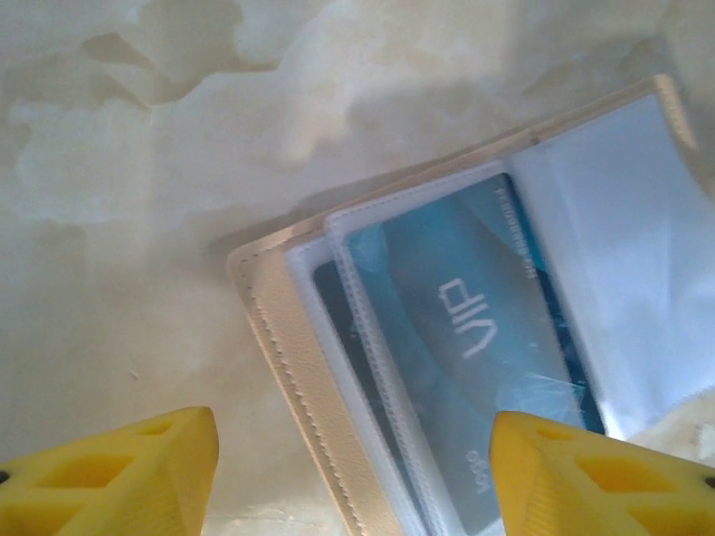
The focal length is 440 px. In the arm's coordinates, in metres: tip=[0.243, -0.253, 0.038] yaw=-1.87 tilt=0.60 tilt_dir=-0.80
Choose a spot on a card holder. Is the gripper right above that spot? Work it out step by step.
Card holder: at (274, 336)
Going straight down, the gripper lands at: (323, 405)
Error right in the picture ~ -0.013 m
Error up in the picture ~ 0.018 m
Picture right, in the arm's axes = (cos(yaw), sin(yaw)) = (cos(-1.87), sin(-1.87)) = (-0.295, -0.956)
Picture up, in the arm's axes = (-sin(yaw), cos(yaw)) = (0.956, -0.295)
Move = error right * picture right + error up * picture up = -0.013 * (-0.295, -0.956) + 0.018 * (0.956, -0.295) = (0.021, 0.007) m
New position = tip + move = (0.243, -0.253) + (0.021, 0.007) = (0.264, -0.246) m
Length of the move = sqrt(0.021**2 + 0.007**2) = 0.022 m
Lined up (within 0.02 m)? 0.022 >= 0.02, so no
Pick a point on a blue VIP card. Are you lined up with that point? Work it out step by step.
Blue VIP card: at (468, 324)
Going straight down, the gripper lands at: (323, 405)
Error right in the picture ~ 0.037 m
Error up in the picture ~ 0.021 m
Picture right, in the arm's axes = (cos(yaw), sin(yaw)) = (cos(-1.87), sin(-1.87)) = (-0.295, -0.956)
Picture up, in the arm's axes = (-sin(yaw), cos(yaw)) = (0.956, -0.295)
Move = error right * picture right + error up * picture up = 0.037 * (-0.295, -0.956) + 0.021 * (0.956, -0.295) = (0.009, -0.042) m
New position = tip + move = (0.243, -0.253) + (0.009, -0.042) = (0.252, -0.295) m
Length of the move = sqrt(0.009**2 + (-0.042)**2) = 0.043 m
Lined up (within 0.02 m)? 0.043 >= 0.02, so no
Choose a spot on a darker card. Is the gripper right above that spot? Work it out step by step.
Darker card: at (333, 293)
Going straight down, the gripper lands at: (323, 405)
Error right in the picture ~ -0.001 m
Error up in the picture ~ 0.029 m
Picture right, in the arm's axes = (cos(yaw), sin(yaw)) = (cos(-1.87), sin(-1.87)) = (-0.295, -0.956)
Picture up, in the arm's axes = (-sin(yaw), cos(yaw)) = (0.956, -0.295)
Move = error right * picture right + error up * picture up = -0.001 * (-0.295, -0.956) + 0.029 * (0.956, -0.295) = (0.028, -0.008) m
New position = tip + move = (0.243, -0.253) + (0.028, -0.008) = (0.271, -0.261) m
Length of the move = sqrt(0.028**2 + (-0.008)**2) = 0.029 m
Lined up (within 0.02 m)? 0.029 >= 0.02, so no
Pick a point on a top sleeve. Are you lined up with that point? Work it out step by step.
Top sleeve: at (626, 211)
Going straight down, the gripper lands at: (323, 405)
Error right in the picture ~ 0.100 m
Error up in the picture ~ 0.057 m
Picture right, in the arm's axes = (cos(yaw), sin(yaw)) = (cos(-1.87), sin(-1.87)) = (-0.295, -0.956)
Picture up, in the arm's axes = (-sin(yaw), cos(yaw)) = (0.956, -0.295)
Move = error right * picture right + error up * picture up = 0.100 * (-0.295, -0.956) + 0.057 * (0.956, -0.295) = (0.025, -0.112) m
New position = tip + move = (0.243, -0.253) + (0.025, -0.112) = (0.268, -0.365) m
Length of the move = sqrt(0.025**2 + (-0.112)**2) = 0.115 m
Lined up (within 0.02 m)? 0.115 >= 0.02, so no
